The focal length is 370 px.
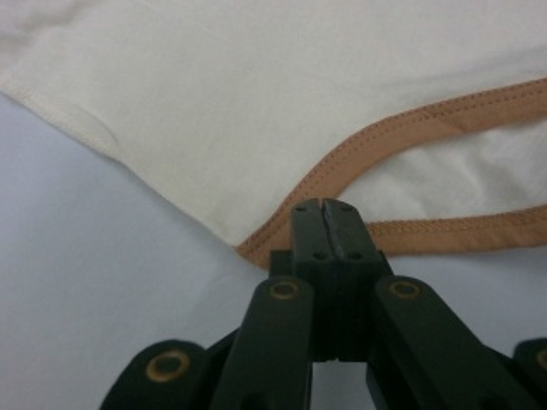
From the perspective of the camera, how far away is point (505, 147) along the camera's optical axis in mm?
118

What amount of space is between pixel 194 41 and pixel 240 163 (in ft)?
0.175

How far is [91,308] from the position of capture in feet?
0.388

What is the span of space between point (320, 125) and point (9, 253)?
11.2 cm

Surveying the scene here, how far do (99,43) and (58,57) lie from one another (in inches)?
0.65

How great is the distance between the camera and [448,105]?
123mm

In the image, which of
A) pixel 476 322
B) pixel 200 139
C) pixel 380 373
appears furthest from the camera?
pixel 200 139

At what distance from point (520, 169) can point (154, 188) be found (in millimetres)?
120

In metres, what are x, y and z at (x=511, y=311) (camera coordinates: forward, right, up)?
(0.105, 0.070, -0.032)

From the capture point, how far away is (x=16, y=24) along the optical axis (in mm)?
152

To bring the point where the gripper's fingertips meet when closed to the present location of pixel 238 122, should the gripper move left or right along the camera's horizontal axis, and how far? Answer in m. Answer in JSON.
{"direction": "left", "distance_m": 0.027}

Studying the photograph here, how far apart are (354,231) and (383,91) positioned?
2.57 inches

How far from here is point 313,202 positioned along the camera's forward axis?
0.363ft

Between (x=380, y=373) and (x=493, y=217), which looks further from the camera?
(x=493, y=217)

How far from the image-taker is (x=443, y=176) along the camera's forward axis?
0.386 feet

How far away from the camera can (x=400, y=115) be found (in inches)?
4.90

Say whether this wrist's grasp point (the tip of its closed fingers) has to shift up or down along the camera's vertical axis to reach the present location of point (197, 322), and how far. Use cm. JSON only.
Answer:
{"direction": "down", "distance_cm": 2.8}

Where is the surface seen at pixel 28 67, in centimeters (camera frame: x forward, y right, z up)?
(14.6, -9.4, 5.3)

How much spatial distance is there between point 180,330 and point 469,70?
0.130 meters

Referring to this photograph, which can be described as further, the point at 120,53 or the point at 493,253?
the point at 120,53

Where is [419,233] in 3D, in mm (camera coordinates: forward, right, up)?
(114, 46, -9)

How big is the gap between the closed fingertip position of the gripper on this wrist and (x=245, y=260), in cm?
2.6

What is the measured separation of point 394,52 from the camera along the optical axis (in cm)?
13.2

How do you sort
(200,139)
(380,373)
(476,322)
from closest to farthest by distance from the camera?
(380,373), (476,322), (200,139)

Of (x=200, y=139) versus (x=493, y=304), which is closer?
(x=493, y=304)

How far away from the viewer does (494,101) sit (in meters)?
0.122

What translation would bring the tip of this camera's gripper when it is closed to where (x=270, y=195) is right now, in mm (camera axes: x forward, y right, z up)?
(9, -15, 11)
